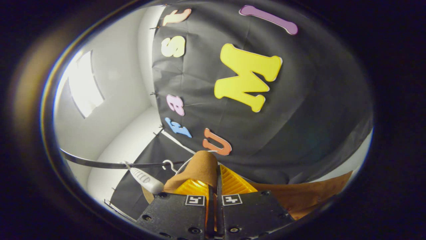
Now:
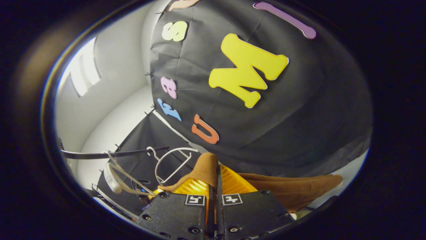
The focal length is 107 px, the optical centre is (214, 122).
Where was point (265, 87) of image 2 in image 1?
[268, 89]
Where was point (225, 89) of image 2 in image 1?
[231, 98]
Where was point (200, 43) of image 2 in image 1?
[200, 57]
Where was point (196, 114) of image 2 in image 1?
[206, 128]
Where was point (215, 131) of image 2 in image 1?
[227, 141]
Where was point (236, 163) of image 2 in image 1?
[252, 171]
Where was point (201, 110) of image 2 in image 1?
[210, 122]
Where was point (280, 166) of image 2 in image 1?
[296, 165]
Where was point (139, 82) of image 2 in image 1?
[144, 103]
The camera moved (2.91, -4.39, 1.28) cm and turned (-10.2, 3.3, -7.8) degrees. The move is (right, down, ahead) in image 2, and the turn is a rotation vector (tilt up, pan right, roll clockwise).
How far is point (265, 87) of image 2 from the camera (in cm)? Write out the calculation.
Same point in image 1: (268, 89)
Lens distortion: too large to triangulate
Depth ≈ 39.6 cm
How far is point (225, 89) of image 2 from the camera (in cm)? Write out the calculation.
Same point in image 1: (231, 98)
Lens distortion: too large to triangulate
Depth ≈ 52.7 cm
